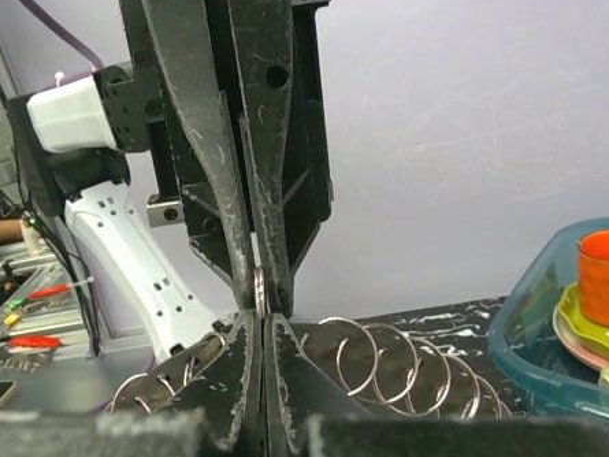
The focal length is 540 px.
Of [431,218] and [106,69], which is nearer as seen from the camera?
[106,69]

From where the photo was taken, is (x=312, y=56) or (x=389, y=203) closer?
(x=312, y=56)

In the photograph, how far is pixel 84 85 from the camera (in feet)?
1.28

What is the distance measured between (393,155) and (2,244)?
110.6 cm

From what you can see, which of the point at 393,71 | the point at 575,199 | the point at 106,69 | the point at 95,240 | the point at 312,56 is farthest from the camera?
the point at 575,199

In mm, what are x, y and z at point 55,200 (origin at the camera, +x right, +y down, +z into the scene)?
(-242, -27, 505)

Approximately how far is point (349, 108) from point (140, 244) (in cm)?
34.2

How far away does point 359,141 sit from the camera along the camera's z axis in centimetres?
72.9

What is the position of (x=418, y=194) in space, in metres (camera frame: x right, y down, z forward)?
(0.155, -0.045, 0.754)

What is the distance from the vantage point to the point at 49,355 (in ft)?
2.68

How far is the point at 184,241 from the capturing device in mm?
787

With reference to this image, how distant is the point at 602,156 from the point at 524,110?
0.415 feet

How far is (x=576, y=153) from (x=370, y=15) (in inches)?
12.94

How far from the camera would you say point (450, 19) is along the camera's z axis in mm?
675

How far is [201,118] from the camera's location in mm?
177

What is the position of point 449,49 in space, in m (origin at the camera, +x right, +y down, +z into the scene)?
(0.179, -0.221, 0.688)

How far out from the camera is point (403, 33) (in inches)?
26.78

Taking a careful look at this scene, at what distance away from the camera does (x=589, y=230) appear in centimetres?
70.4

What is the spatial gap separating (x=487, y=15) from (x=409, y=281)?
0.36 meters

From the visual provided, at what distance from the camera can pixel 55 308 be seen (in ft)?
3.21

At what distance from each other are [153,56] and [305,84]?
5.4cm

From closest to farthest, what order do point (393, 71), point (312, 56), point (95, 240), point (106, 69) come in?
point (312, 56) < point (106, 69) < point (95, 240) < point (393, 71)
